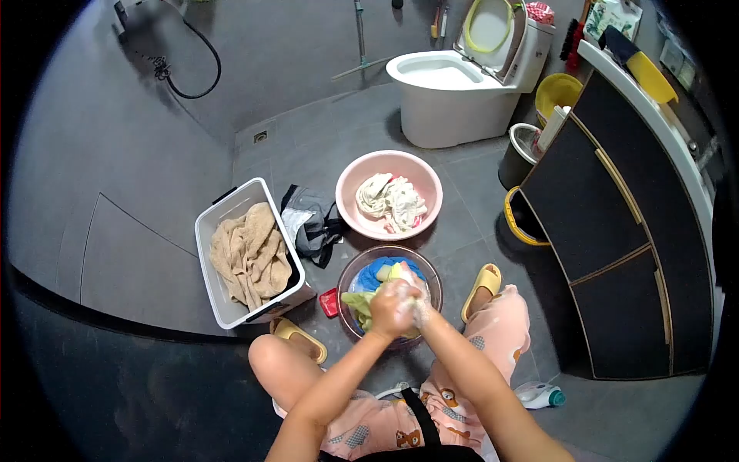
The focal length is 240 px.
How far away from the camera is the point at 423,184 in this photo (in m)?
0.923

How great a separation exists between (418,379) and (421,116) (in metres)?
1.224

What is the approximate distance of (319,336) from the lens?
79.6 cm

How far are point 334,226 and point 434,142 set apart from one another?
0.747 metres

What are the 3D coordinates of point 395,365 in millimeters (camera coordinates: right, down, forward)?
(94, 475, 755)

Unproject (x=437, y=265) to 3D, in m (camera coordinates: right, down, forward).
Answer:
(0.268, 0.127, 0.902)

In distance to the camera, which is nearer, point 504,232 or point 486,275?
point 486,275

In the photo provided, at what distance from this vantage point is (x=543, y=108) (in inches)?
30.54

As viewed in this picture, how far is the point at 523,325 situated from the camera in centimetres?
34.9

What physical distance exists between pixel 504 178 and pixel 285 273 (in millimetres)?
1033

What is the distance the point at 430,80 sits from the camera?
803 millimetres

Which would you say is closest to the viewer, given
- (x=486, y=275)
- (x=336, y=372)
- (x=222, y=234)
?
(x=336, y=372)

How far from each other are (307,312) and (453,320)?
0.542 m

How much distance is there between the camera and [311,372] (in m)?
0.368

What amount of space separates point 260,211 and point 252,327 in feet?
1.458

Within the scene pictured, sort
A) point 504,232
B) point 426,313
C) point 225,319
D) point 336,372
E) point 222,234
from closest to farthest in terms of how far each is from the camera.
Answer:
point 336,372 < point 426,313 < point 222,234 < point 504,232 < point 225,319

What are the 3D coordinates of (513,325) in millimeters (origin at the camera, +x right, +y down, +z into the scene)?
(262, 169, 349)

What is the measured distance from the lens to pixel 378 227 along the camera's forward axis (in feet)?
3.091

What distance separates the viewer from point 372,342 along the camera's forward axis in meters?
0.379

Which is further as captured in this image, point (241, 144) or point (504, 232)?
point (241, 144)

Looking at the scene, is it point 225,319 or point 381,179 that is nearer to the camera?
point 381,179

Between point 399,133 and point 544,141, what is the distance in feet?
2.548

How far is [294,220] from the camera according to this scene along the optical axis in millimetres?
880
